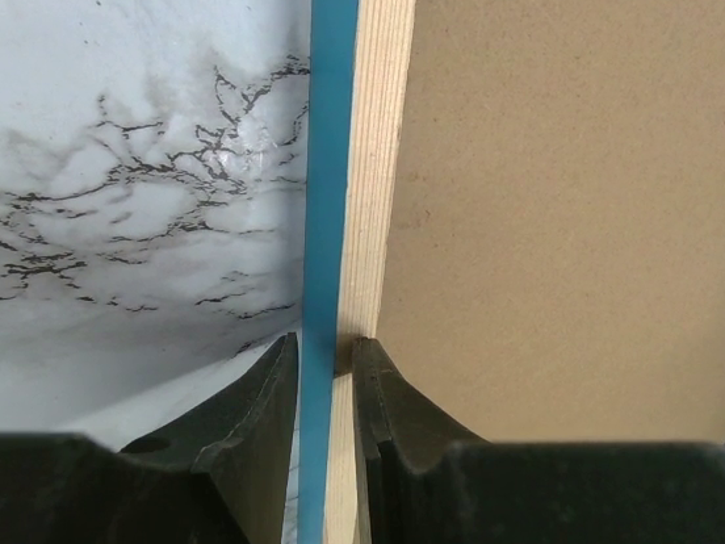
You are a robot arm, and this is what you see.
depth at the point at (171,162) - 116 millimeters
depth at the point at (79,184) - 108 millimeters
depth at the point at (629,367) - 315 millimeters
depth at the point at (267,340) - 155 millimeters
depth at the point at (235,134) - 121 millimeters
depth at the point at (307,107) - 128 millimeters
